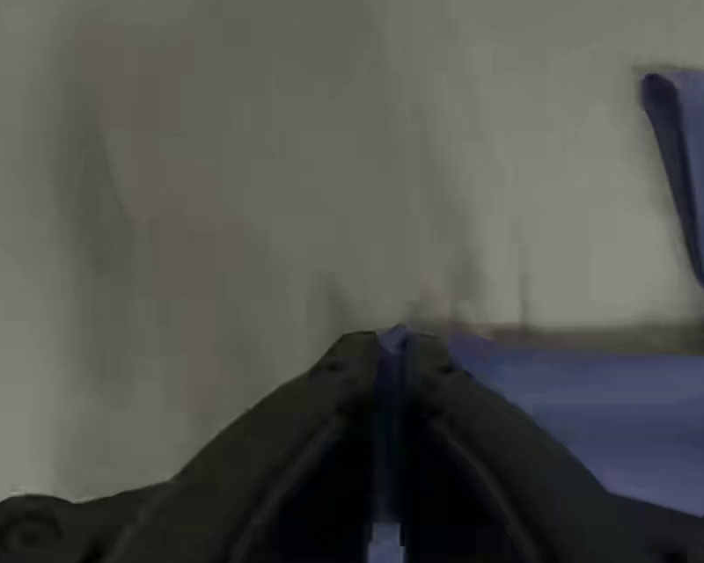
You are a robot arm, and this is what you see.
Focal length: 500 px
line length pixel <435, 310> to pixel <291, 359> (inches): 1.5
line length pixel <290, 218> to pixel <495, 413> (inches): 2.7
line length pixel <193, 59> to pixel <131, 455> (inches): 4.1
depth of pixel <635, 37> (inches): 5.7
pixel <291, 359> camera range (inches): 4.9
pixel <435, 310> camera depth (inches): 5.1
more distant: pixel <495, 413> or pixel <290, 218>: pixel <290, 218>
